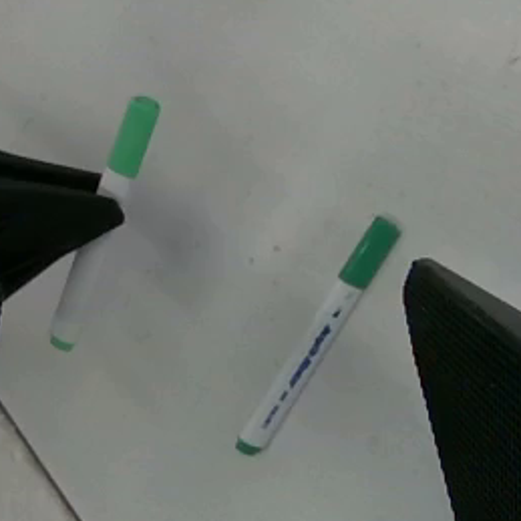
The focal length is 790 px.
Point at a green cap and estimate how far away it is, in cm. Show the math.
Location: (381, 238)
Endpoints: (349, 285), (391, 219)
Size in the image = √((391 − 349)² + (285 − 219)²) = 78 px
Real size ≈ 3.3 cm
Depth = focal length × real size / size in the image = 790 × 3.3 / 78 = 33.4 cm
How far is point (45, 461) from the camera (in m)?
0.45
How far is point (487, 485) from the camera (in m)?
0.11
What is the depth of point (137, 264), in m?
0.43
